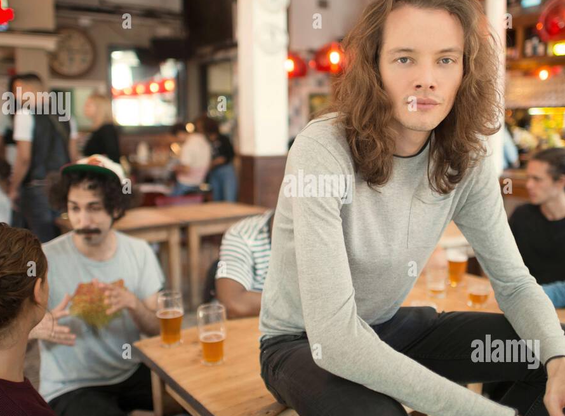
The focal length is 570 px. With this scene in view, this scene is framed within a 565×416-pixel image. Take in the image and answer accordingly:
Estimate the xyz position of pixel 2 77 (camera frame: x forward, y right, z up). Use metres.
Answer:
(6.54, -3.10, 1.45)

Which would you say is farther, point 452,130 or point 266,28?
point 266,28

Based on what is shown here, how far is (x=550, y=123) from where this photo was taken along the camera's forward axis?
6.74 meters

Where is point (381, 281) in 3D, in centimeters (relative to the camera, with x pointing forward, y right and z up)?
(115, 20, -15)

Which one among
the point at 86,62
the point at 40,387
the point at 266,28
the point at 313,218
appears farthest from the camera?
the point at 86,62

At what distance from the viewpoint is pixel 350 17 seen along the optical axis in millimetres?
8721

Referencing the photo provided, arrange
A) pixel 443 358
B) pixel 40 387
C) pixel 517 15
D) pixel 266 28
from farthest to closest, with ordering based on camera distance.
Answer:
pixel 517 15, pixel 266 28, pixel 40 387, pixel 443 358

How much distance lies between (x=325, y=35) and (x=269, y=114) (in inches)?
189

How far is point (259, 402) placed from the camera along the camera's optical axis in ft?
4.05

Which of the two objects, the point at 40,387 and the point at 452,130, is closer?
the point at 452,130

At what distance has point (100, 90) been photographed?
27.0 feet

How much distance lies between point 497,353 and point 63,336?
44.4 inches

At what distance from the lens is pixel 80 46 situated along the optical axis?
26.4 ft

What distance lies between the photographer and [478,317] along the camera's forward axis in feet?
4.13

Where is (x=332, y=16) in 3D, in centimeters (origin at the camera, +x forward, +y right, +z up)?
(885, 78, 298)

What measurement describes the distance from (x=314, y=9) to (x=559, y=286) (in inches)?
299

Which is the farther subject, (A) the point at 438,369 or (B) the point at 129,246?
(B) the point at 129,246

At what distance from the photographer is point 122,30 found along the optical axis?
27.6 ft

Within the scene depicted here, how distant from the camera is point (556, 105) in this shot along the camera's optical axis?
21.6 feet

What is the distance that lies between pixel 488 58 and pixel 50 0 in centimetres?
627

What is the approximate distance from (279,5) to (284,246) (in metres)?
3.78

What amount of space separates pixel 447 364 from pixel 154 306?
114 cm

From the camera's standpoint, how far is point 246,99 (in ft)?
15.3
